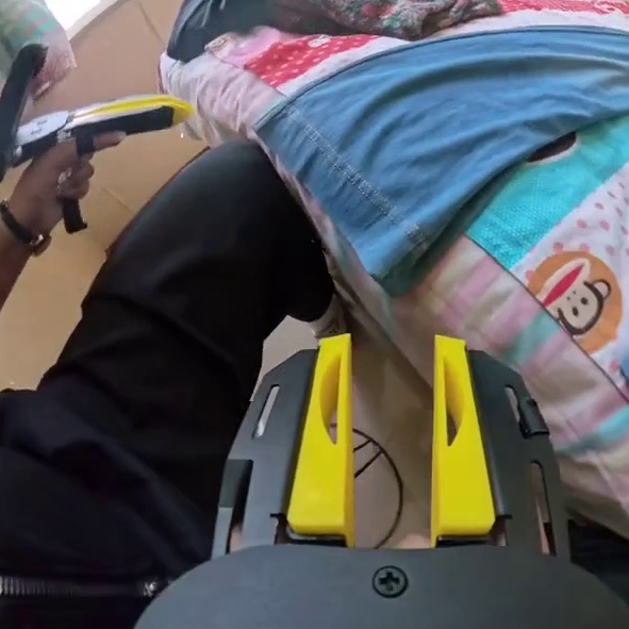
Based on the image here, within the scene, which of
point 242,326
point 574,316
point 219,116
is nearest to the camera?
point 574,316

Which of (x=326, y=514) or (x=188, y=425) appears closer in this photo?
(x=326, y=514)

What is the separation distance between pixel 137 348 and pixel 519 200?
0.969ft

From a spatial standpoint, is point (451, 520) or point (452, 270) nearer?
point (451, 520)

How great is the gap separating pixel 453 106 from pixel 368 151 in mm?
85

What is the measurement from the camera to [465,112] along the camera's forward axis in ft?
0.644

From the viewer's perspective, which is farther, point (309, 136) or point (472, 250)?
point (309, 136)

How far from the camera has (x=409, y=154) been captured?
20.6 cm

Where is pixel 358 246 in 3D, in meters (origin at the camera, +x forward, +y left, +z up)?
(0.231, -0.033, 0.054)

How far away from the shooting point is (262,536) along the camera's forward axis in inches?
2.15

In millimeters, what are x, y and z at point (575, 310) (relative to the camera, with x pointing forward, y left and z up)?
(132, -153, 7)

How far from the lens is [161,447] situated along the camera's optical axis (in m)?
0.203

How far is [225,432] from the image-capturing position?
0.240m

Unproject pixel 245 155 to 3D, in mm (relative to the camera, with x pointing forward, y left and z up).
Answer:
(306, 82, 171)

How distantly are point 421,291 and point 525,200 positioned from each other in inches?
3.86

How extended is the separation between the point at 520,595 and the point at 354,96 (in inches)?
13.12

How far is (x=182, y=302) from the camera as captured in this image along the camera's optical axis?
0.239 metres

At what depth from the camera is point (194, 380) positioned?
0.770 ft

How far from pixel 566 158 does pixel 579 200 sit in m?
0.046

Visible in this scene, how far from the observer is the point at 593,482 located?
0.129m

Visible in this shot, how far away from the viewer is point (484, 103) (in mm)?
194

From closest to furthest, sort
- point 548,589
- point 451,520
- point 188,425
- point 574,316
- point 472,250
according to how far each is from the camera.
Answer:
1. point 548,589
2. point 451,520
3. point 574,316
4. point 472,250
5. point 188,425
